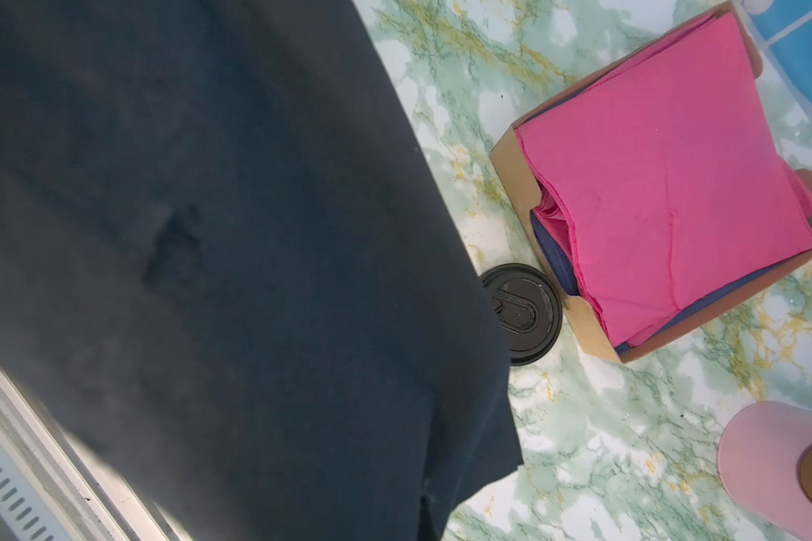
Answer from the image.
Would you say the pink napkins is wider than 100 millimetres?
=> Yes
What depth would a depth sensor at the camera report for the pink napkins?
=> 294 millimetres
Find the distance between the lid and the camera.
=> 322 millimetres
